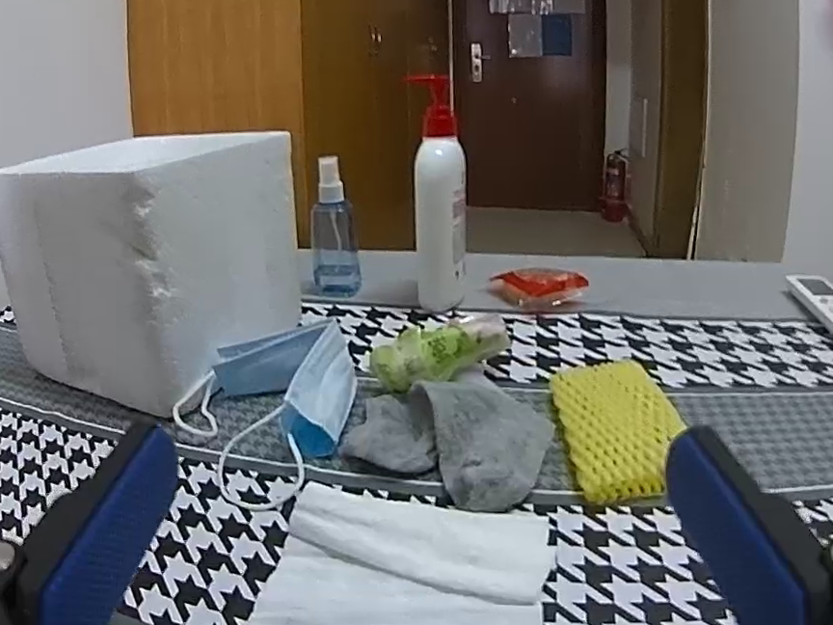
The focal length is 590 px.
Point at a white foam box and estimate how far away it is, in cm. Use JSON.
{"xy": [140, 259], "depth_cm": 31.1}
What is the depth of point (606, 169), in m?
3.723
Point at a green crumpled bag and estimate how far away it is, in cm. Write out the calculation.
Location: (429, 350)
Endpoints: (367, 371), (506, 333)
Apparent span = sqrt((506 - 367)**2 + (371 - 333)**2) = 144 px
Real span ~ 9.3 cm
Distance from the camera = focal length * real span / apparent span = 590 * 9.3 / 144 = 38.1 cm
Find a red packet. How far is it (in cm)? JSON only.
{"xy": [536, 285], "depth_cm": 50.6}
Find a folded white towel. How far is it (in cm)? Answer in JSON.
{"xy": [409, 567], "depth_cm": 22.7}
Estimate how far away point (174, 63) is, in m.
1.560
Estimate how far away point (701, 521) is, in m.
0.087
